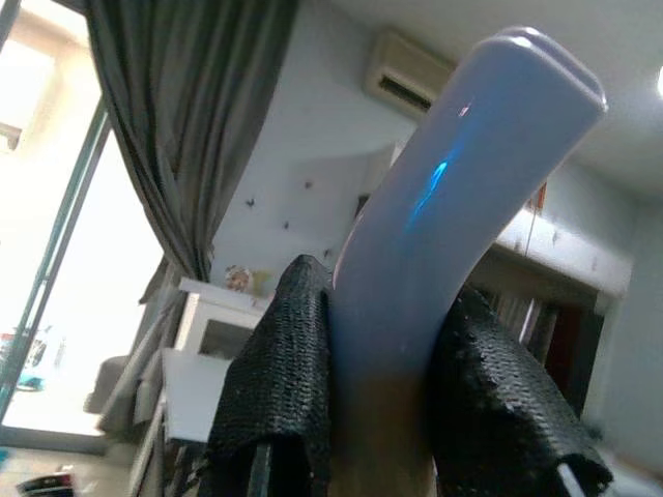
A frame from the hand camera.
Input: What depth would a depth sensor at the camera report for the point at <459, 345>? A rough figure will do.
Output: 7 cm.
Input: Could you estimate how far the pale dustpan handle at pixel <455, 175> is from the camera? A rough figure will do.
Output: 7 cm.
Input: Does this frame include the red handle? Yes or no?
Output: No.
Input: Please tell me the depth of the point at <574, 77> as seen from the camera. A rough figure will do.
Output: 7 cm.
